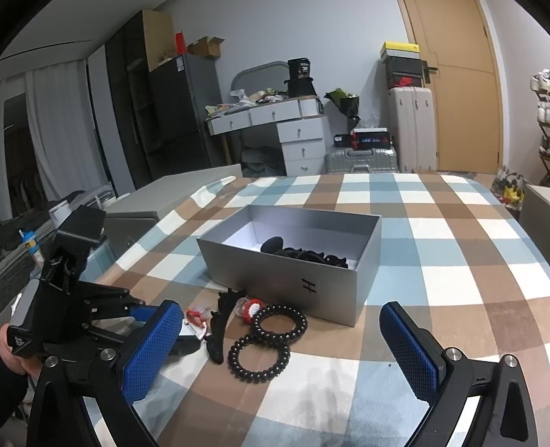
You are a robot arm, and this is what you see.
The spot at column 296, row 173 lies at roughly 1847 millimetres from the camera.
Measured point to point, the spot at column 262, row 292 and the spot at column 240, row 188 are 436 millimetres apart.
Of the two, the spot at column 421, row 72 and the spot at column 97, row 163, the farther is the spot at column 97, row 163.
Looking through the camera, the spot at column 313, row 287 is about 190 millimetres away.
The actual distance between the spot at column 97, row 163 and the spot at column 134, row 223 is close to 3074 millimetres.
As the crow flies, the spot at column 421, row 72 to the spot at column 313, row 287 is 1814 millimetres.
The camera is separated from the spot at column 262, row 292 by 233 millimetres.
